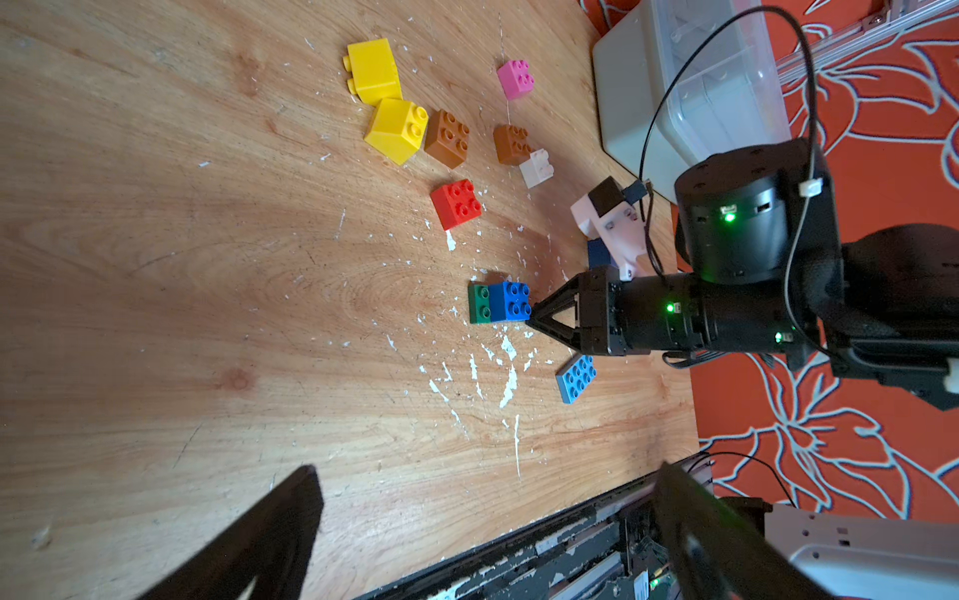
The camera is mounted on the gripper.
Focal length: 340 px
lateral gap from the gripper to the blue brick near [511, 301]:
Right: 24 mm.
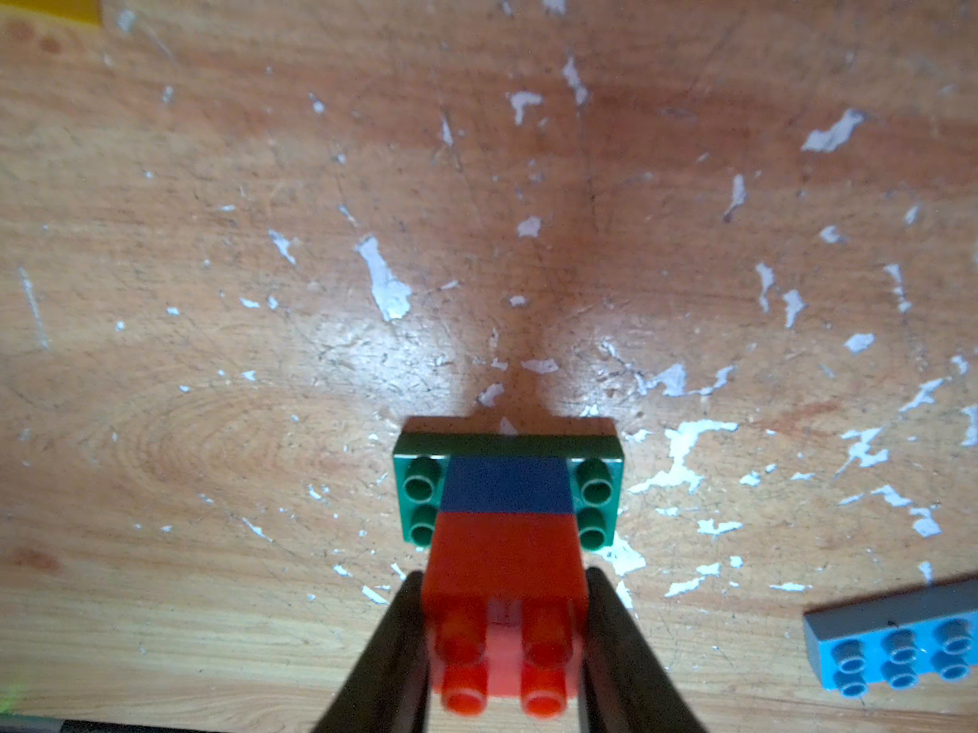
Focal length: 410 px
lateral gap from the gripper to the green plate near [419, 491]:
Left: 24 mm.
